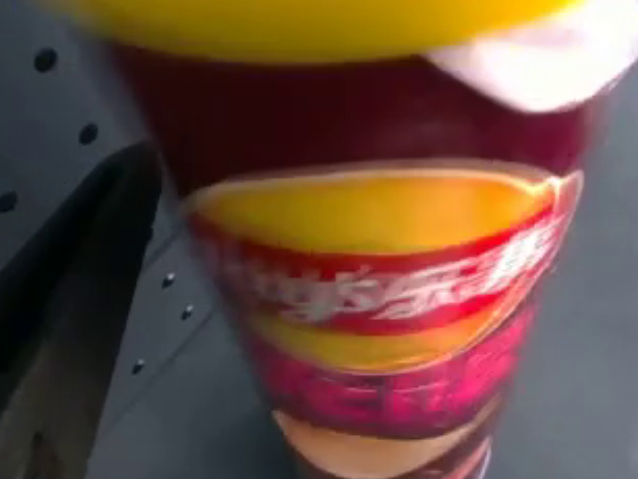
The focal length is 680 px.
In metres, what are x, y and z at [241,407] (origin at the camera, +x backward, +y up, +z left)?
(-0.256, -0.061, 0.027)

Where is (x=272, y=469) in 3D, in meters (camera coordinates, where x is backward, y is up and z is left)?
(-0.241, -0.079, 0.015)

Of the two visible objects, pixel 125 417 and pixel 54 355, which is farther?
pixel 125 417

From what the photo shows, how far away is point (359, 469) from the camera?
15.3 cm

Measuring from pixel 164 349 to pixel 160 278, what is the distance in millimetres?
34

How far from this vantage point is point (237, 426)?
25.2 centimetres

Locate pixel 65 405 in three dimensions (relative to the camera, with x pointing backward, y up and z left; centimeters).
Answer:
(-9.1, -2.1, 3.2)

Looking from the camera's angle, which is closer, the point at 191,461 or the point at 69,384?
the point at 69,384

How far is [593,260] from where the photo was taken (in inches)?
10.25

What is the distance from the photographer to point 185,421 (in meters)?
0.26

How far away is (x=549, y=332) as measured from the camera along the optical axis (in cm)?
24.7

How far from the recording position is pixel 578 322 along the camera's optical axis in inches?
9.75

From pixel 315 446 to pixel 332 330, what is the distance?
5.6 centimetres

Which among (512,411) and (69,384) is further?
(512,411)

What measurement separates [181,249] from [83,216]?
0.466 ft

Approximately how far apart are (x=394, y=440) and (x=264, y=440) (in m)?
0.12

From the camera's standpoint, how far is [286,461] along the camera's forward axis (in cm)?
24.1

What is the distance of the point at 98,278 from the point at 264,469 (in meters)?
0.16

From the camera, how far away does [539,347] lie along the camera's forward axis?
0.802 feet

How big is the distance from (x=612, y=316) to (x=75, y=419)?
0.21m

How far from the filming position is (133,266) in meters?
0.11
